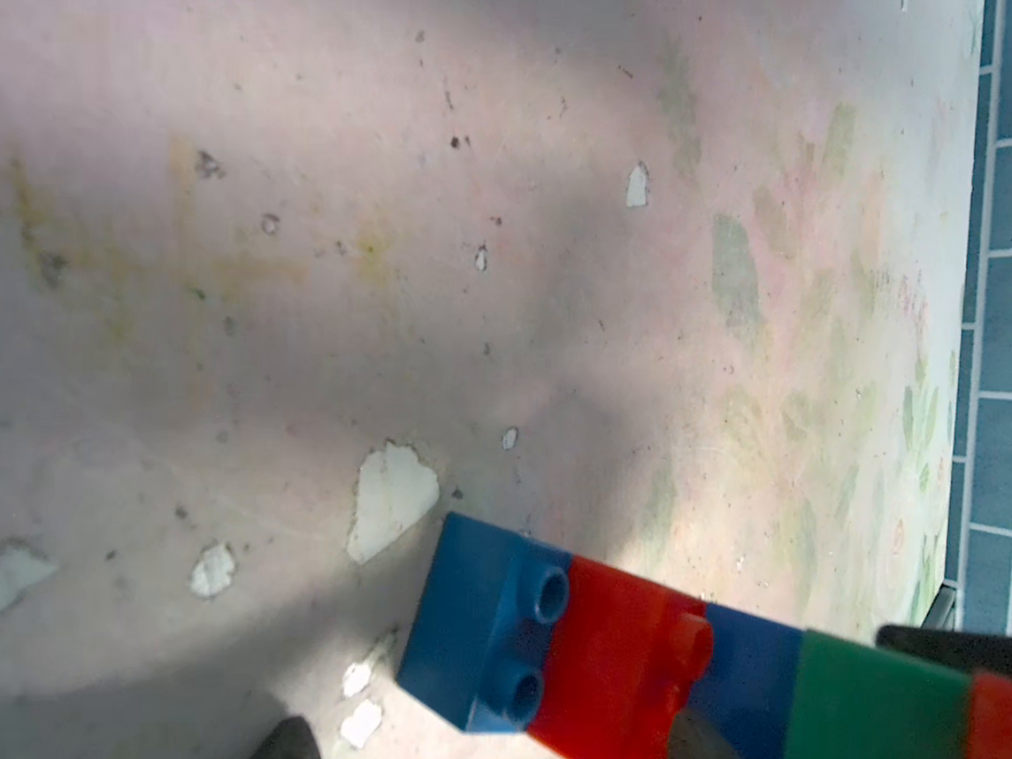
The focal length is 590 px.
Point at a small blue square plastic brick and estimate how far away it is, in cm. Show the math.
Position in the image: (493, 602)
Edges: (418, 609), (548, 649)
Apparent size = sqrt((548 - 418)**2 + (649 - 609)**2) = 136 px
Real size ~ 2.4 cm
Distance from the camera = focal length * real size / apparent size = 590 * 2.4 / 136 = 10.4 cm
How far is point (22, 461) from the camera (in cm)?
6.7
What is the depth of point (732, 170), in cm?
17.8
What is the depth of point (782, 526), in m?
0.233
